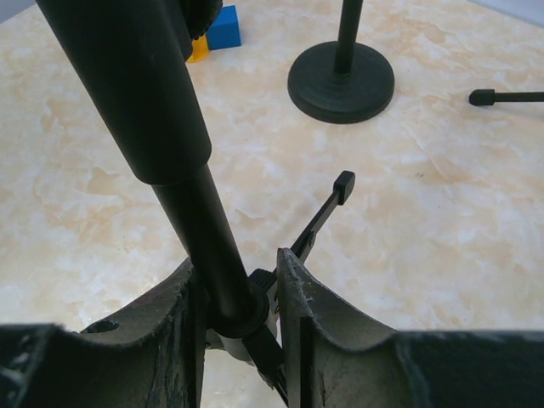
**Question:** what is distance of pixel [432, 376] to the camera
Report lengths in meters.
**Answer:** 0.032 meters

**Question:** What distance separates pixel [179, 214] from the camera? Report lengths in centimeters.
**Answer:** 9.0 centimeters

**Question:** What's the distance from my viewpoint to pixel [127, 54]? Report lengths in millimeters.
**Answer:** 62 millimeters

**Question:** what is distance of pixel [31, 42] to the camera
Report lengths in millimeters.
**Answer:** 455 millimeters

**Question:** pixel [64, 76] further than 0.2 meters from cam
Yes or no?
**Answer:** yes

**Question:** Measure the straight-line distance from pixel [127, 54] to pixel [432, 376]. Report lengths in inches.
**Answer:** 2.5 inches

